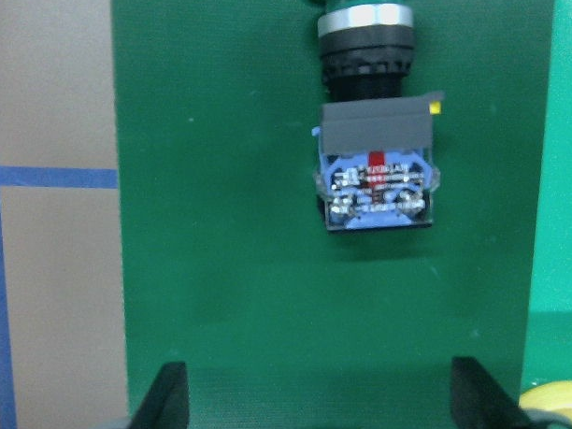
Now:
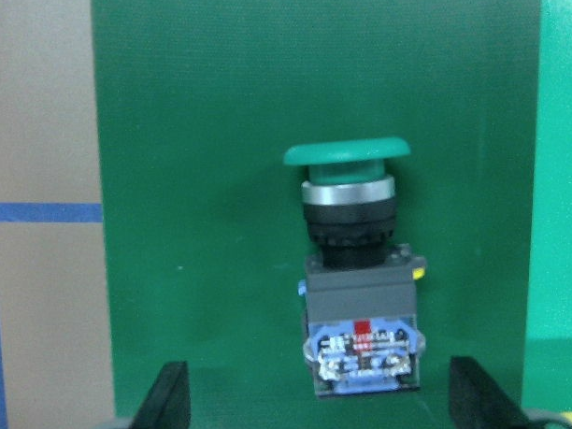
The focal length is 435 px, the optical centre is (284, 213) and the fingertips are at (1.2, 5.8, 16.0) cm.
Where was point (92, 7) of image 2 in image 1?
out of view
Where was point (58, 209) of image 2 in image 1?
[66, 175]
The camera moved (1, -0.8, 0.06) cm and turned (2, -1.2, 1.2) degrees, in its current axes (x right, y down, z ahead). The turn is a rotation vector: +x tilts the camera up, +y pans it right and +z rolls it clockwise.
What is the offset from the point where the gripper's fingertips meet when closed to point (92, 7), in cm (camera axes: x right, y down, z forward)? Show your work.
In image 1: out of view, so can't triangulate
Estimated depth: about 14.1 cm
Right of the camera = (x - centre x) * depth / focal length = (92 - 284) * 14.1 / 435 = -6.2 cm
Down from the camera = (y - centre y) * depth / focal length = (7 - 213) * 14.1 / 435 = -6.7 cm
Offset = (right, down, depth) - fingertips = (-6.2, -6.7, 14.1) - (1.2, 5.8, 16.0) = (-7.4, -12.5, -1.9) cm
Between the fingers? no
